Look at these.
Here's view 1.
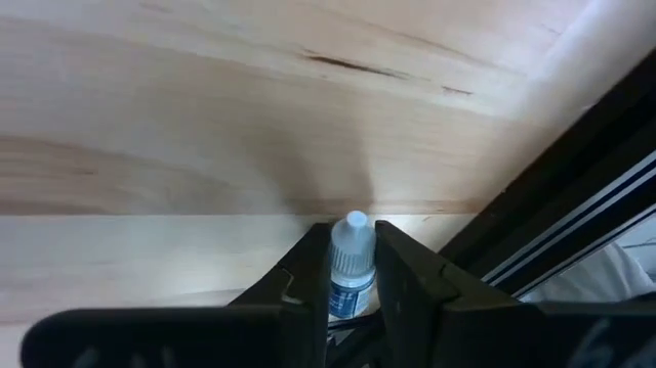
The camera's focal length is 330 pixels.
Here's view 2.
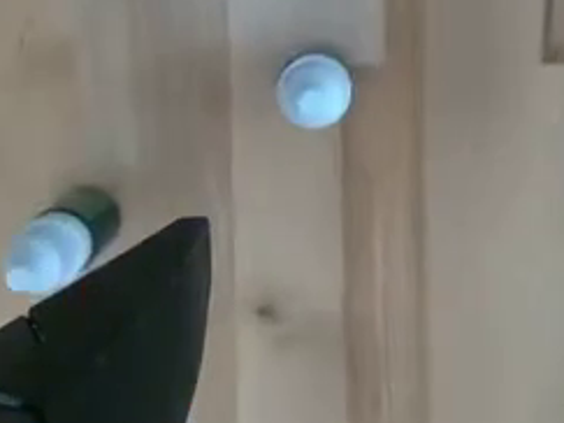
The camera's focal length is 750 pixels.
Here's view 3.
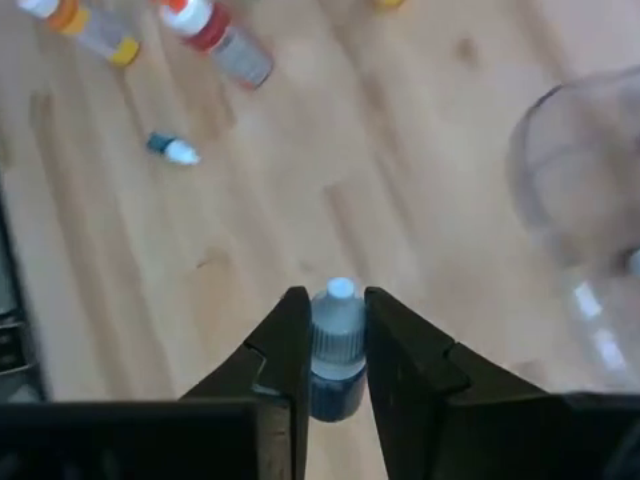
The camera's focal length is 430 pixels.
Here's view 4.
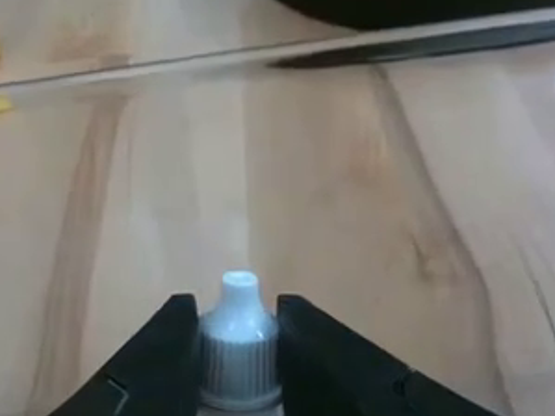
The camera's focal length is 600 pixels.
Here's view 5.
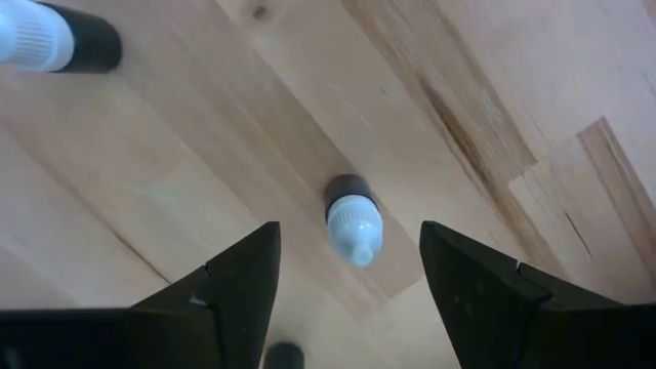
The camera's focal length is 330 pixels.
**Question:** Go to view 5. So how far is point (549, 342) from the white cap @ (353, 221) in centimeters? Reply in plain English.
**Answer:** The distance separating point (549, 342) and the white cap @ (353, 221) is roughly 5.4 centimetres.

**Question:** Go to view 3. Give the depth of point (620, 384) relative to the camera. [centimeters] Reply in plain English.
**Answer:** Point (620, 384) appears at a camera distance of 25.3 centimetres.

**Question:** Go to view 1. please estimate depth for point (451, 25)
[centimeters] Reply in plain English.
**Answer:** Along the camera's viewing axis, point (451, 25) is 6.9 centimetres out.

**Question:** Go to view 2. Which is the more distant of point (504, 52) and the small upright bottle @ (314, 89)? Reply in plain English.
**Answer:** Of point (504, 52) and the small upright bottle @ (314, 89), the camera is farther from point (504, 52).

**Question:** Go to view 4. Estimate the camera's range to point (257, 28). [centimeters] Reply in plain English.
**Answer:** The range from the camera to point (257, 28) is 24.2 centimetres.

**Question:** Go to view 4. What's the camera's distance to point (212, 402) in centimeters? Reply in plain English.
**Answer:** In camera coordinates, point (212, 402) has a depth of 9.9 centimetres.

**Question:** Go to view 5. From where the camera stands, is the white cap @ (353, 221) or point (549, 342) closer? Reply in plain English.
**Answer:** For the white cap @ (353, 221) versus point (549, 342), closer to the camera is point (549, 342).

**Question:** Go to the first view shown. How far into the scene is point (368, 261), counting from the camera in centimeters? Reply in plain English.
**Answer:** Seen from the camera, point (368, 261) lies at a depth of 10.1 centimetres.

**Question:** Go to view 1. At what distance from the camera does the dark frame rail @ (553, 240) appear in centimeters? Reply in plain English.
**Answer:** The range from the camera to the dark frame rail @ (553, 240) is 13.5 centimetres.

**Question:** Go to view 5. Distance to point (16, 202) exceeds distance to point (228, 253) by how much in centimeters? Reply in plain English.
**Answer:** Point (16, 202) is farther from the camera than point (228, 253) by 5.2 centimetres.

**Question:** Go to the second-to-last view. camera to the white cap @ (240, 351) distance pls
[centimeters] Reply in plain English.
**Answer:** The white cap @ (240, 351) has a depth from the camera of 9.9 centimetres.

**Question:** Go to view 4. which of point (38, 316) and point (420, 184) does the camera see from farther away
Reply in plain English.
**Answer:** Seen from the camera, of point (38, 316) and point (420, 184) the further one is point (420, 184).

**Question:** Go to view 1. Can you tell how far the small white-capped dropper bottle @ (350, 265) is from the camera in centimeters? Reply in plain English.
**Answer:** The estimated depth of the small white-capped dropper bottle @ (350, 265) from the camera is 9.9 centimetres.

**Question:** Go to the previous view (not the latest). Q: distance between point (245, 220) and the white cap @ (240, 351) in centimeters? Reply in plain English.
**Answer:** The straight-line distance between point (245, 220) and the white cap @ (240, 351) is 7.9 centimetres.

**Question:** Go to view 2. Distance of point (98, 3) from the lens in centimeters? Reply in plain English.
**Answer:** Looking through the camera, point (98, 3) is about 21.0 centimetres away.

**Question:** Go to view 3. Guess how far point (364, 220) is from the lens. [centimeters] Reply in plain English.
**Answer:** From the lens, point (364, 220) is about 30.8 centimetres away.

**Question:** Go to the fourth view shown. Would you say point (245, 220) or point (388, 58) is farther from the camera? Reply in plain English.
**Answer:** Between point (245, 220) and point (388, 58), the greater distance from the camera belongs to point (388, 58).

